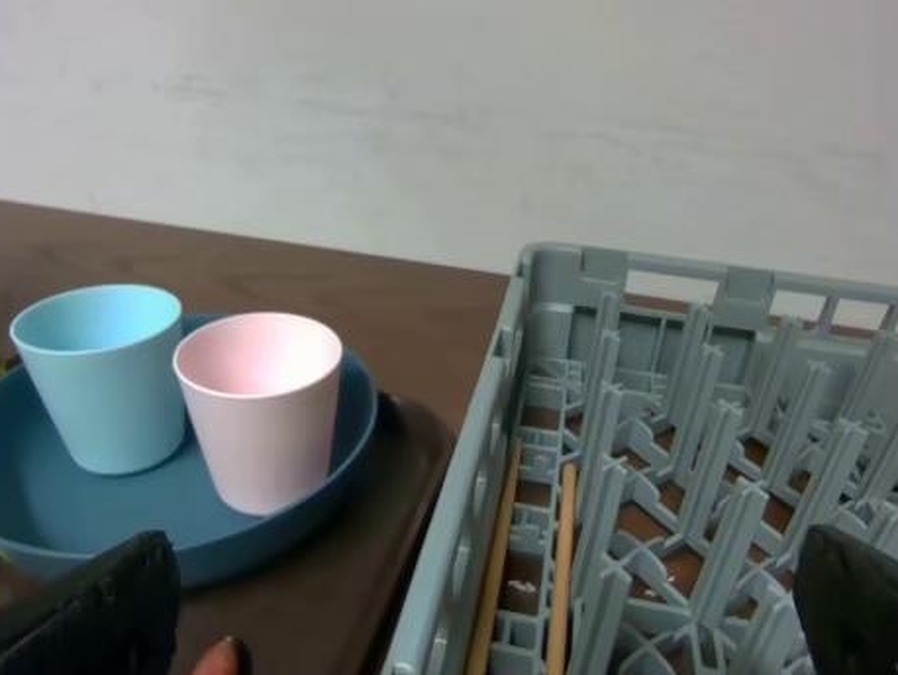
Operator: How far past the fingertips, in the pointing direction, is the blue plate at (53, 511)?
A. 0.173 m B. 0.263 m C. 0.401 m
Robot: A.
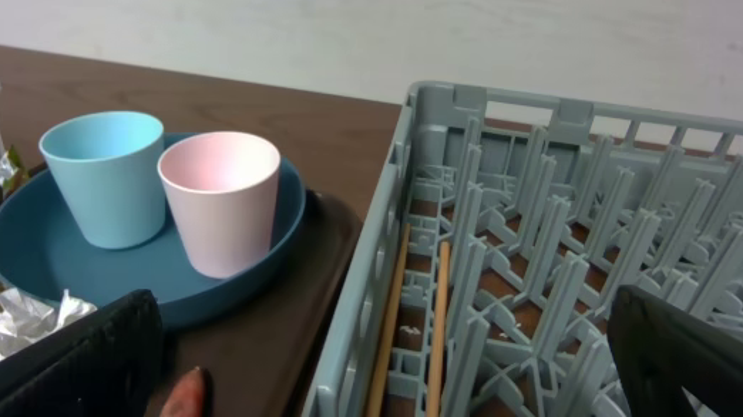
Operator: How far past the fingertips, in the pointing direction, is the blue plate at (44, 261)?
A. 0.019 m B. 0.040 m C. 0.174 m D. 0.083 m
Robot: C.
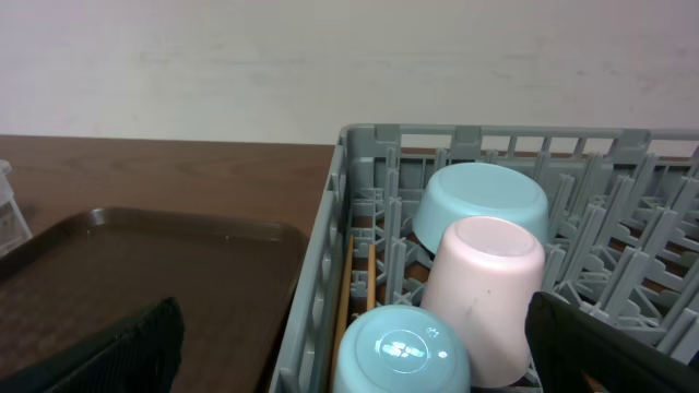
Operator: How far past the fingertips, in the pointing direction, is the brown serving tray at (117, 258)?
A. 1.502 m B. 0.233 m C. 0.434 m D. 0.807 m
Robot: B.
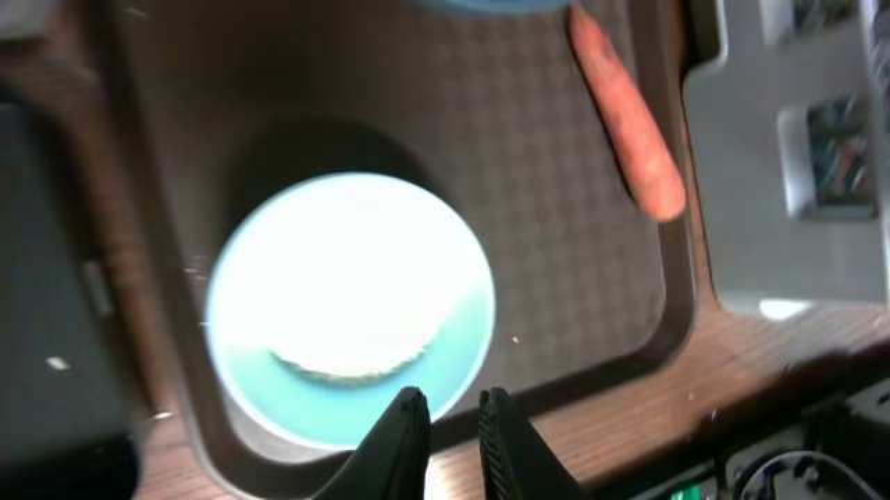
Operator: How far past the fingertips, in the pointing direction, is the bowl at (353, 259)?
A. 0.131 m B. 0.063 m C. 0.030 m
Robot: A.
